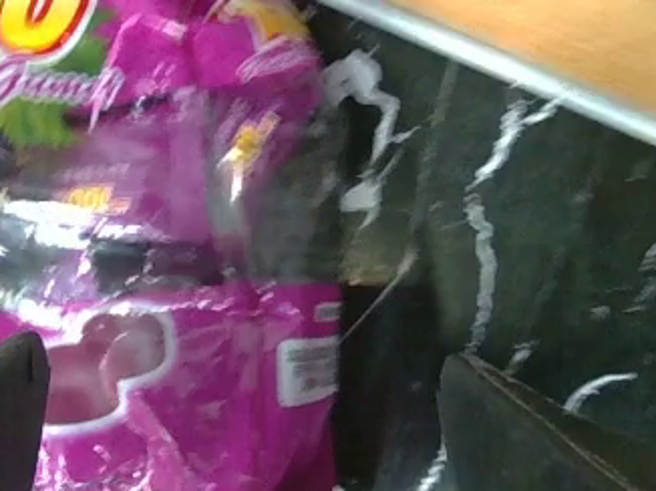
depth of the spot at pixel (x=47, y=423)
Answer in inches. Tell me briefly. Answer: The range from the camera to the spot at pixel (x=47, y=423) is 6.3 inches.
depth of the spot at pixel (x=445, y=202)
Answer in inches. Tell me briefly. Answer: The range from the camera to the spot at pixel (x=445, y=202) is 7.5 inches.
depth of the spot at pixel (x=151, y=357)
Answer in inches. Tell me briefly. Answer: The range from the camera to the spot at pixel (x=151, y=357) is 6.2 inches.
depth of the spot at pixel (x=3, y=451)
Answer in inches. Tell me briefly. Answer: The range from the camera to the spot at pixel (x=3, y=451) is 4.7 inches.
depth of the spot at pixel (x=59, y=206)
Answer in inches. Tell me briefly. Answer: The range from the camera to the spot at pixel (x=59, y=206) is 6.1 inches.
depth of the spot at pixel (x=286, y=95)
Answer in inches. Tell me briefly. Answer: The range from the camera to the spot at pixel (x=286, y=95) is 6.8 inches.
